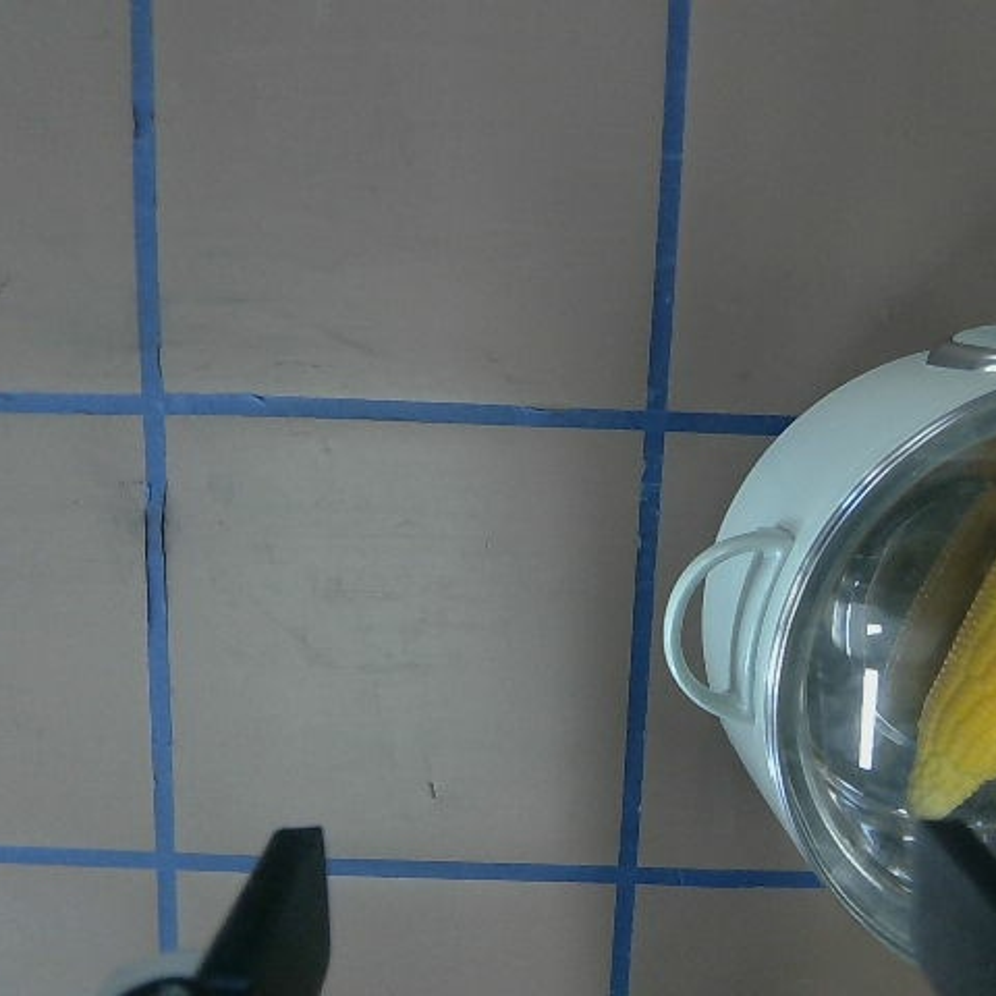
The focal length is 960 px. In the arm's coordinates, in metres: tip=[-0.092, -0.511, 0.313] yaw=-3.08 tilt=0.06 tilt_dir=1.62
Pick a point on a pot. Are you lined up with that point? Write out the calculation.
Pot: pixel (781, 519)
Where the gripper would land: (562, 517)
Gap right in the image ≈ 0.081 m
Gap up in the image ≈ 0.016 m
Image right, in the arm's axes = (cos(yaw), sin(yaw)) = (cos(-3.08), sin(-3.08)) = (-0.998, -0.062)
Image up, in the arm's axes = (-sin(yaw), cos(yaw)) = (0.062, -0.998)
Move = gap right × image right + gap up × image up = 0.081 × (-0.998, -0.062) + 0.016 × (0.062, -0.998) = (-0.080, -0.021) m
Target = tip + move = (-0.092, -0.511) + (-0.080, -0.021) = (-0.172, -0.532) m
Distance to move = √((-0.080)² + (-0.021)²) = 0.083 m
Lined up (within 0.02 m)? 0.083 ≥ 0.02, so no
